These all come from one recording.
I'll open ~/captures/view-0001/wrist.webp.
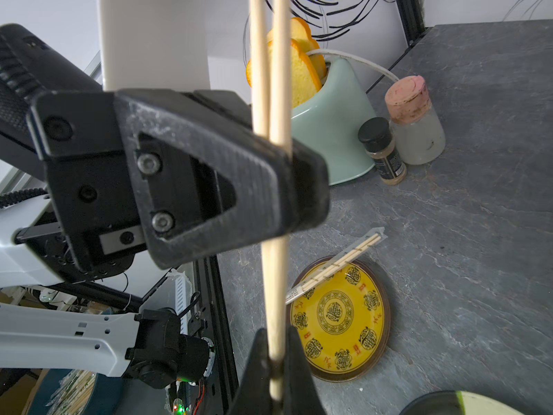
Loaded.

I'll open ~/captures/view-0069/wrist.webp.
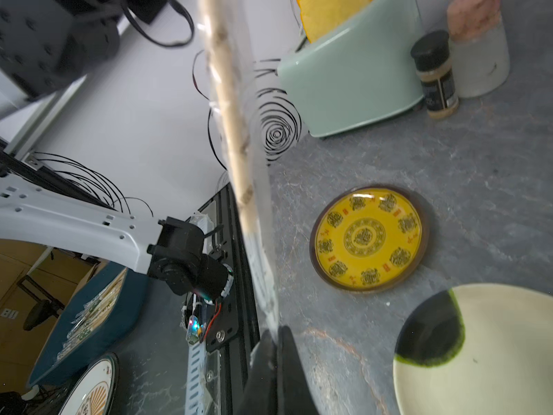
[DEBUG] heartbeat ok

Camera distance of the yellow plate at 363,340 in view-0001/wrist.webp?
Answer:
28.7 cm
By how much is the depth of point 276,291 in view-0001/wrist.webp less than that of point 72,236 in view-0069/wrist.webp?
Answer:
22.7 cm
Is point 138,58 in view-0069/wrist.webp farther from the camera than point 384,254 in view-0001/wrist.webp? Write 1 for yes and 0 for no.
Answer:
1
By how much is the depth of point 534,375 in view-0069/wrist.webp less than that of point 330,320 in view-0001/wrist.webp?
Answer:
15.6 cm
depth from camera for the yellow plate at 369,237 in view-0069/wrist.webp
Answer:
30.6 cm
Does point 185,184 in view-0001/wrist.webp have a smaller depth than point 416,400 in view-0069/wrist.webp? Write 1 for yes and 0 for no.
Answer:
1
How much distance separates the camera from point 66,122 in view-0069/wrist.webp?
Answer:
51.3 cm
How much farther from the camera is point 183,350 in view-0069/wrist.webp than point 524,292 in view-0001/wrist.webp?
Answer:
17.4 cm
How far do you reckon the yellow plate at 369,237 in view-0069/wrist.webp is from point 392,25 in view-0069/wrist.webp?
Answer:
26.3 cm
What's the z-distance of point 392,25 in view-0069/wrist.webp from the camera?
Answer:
30.5 cm
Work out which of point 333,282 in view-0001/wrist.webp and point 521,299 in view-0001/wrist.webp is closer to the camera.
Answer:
Point 521,299 in view-0001/wrist.webp
